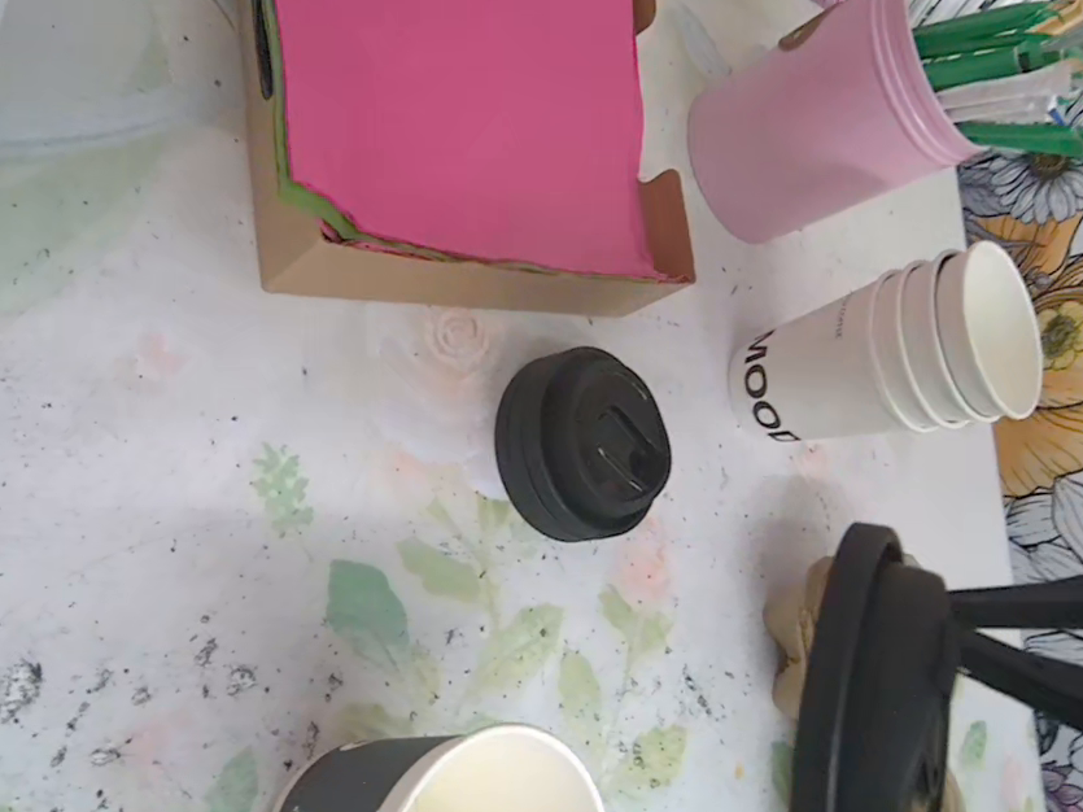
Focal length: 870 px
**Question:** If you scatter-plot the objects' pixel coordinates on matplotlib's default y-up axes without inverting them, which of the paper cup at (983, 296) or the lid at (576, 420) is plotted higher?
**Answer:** The lid

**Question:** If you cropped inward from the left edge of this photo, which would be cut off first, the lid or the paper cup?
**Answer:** The lid

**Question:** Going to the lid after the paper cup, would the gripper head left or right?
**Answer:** Left

